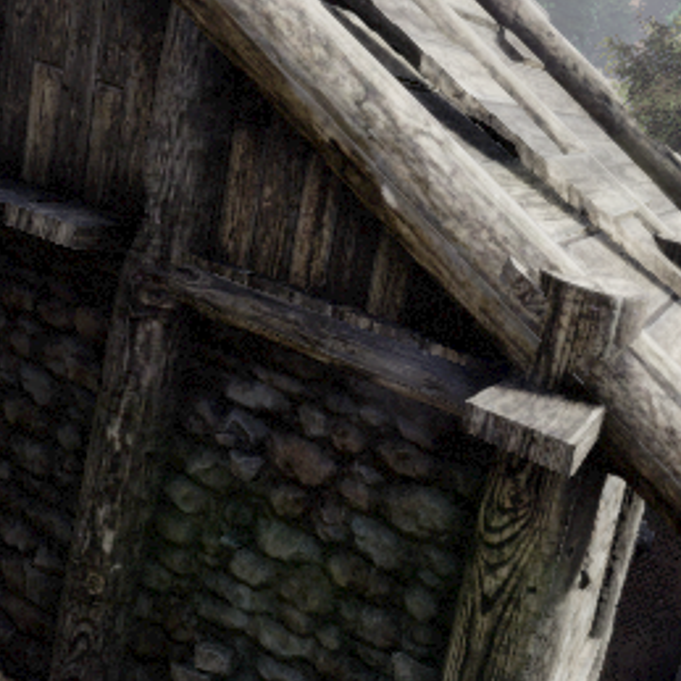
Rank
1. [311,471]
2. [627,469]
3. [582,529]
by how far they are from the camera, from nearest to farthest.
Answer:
[627,469]
[582,529]
[311,471]

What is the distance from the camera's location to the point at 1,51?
540 cm

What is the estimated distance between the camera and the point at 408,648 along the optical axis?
179 inches

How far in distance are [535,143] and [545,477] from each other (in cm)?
284

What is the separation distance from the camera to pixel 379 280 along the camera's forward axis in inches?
171

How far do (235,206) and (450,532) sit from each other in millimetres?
2062

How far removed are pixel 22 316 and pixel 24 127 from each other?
3.72 feet

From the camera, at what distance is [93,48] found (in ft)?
16.6

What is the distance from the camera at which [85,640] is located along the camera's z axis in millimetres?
5449

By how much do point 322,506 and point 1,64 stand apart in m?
3.22

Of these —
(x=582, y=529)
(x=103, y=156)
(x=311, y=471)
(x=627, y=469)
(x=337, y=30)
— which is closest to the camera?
(x=627, y=469)

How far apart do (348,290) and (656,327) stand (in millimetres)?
1698

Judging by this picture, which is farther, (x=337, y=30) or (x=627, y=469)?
(x=337, y=30)

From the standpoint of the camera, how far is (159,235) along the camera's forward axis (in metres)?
4.81

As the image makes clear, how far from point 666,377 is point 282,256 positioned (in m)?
2.11

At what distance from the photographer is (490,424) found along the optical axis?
3.39 m

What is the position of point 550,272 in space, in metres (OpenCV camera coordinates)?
(0.98, -0.32, 3.76)

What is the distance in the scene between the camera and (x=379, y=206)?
4093 mm

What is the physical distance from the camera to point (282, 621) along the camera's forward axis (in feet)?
16.1

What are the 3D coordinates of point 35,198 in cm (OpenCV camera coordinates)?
(-162, -81, 512)

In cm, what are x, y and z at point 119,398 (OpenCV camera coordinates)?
(-115, 29, 508)

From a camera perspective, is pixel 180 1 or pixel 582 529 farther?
pixel 180 1

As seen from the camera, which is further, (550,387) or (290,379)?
(290,379)
